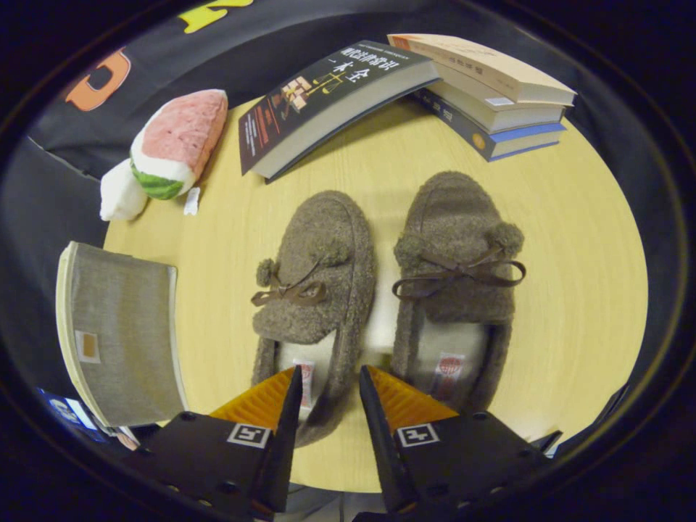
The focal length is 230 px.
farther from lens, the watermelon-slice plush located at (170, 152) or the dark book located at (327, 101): The watermelon-slice plush.
